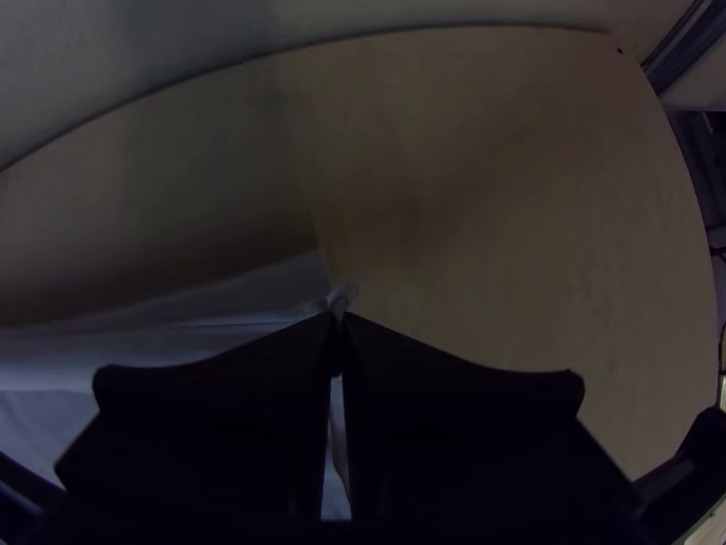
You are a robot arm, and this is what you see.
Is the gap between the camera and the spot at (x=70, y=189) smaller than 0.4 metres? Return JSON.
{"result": true}
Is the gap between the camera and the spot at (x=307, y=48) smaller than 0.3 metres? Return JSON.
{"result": true}
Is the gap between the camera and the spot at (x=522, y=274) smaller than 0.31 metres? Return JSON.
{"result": true}
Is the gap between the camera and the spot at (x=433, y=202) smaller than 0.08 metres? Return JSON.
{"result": false}
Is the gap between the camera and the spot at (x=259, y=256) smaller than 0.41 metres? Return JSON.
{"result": true}
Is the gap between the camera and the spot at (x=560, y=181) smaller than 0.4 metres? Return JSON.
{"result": true}
